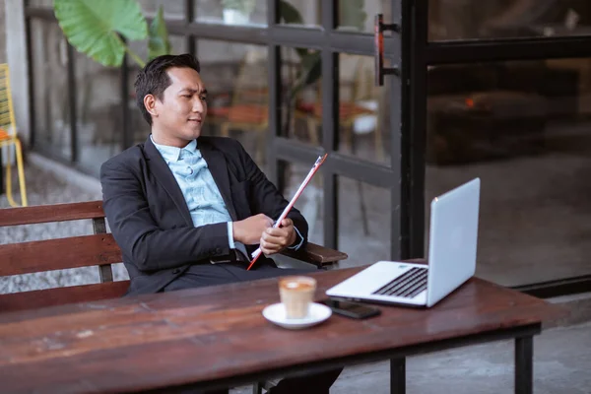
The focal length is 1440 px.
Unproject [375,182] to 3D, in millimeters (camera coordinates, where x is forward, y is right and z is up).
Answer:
(5577, 310, 55)

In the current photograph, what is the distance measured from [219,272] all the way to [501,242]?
340cm

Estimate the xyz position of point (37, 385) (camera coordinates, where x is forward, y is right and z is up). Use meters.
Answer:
(2.54, -0.45, -0.33)

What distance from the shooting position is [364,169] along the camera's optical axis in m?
5.67

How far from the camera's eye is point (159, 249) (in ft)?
12.9

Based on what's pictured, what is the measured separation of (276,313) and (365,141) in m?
2.83

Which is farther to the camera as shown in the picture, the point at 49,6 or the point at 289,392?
the point at 49,6

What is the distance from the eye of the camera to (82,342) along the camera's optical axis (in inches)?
113

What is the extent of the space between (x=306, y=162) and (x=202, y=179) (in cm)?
197

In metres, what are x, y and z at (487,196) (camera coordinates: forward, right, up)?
(7.89, 1.05, 0.00)

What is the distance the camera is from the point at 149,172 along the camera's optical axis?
4.16 m

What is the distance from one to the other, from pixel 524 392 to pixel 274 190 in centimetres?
146

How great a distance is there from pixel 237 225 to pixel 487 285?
840mm

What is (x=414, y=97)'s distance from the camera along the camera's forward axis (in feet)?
17.4

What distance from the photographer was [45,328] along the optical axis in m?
2.98

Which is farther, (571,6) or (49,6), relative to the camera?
(49,6)

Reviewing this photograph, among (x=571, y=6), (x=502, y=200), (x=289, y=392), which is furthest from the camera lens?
(x=502, y=200)

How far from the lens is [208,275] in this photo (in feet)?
13.2

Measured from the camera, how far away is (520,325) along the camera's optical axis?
3092 mm

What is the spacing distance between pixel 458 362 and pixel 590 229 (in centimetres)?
241

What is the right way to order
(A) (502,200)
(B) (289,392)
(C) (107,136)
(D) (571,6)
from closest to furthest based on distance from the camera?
(B) (289,392), (D) (571,6), (A) (502,200), (C) (107,136)

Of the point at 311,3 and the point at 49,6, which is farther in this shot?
the point at 49,6

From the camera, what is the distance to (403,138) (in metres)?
5.32
